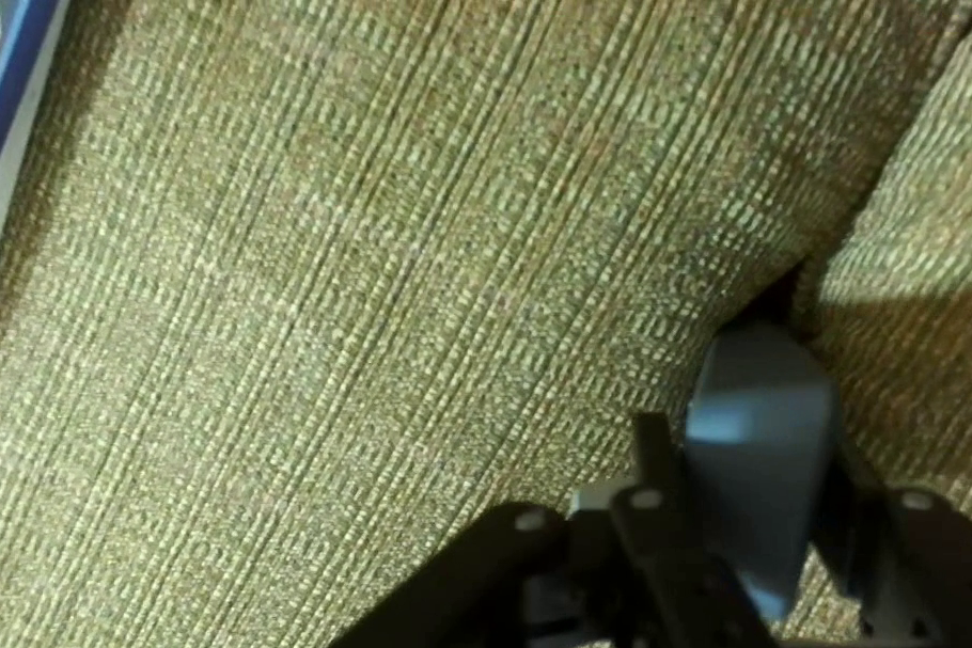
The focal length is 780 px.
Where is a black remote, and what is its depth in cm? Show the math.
Pixel: (763, 415)
Edge pixels: (683, 451), (822, 487)
Span in pixels = √((822 - 683)² + (487 - 451)²) = 144 px
Physical span ≈ 2.6 cm
Depth = focal length × physical span / span in pixels = 780 × 2.6 / 144 = 14.1 cm
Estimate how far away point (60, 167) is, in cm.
21.0
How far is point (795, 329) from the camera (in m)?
0.23
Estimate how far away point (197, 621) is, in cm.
23.5
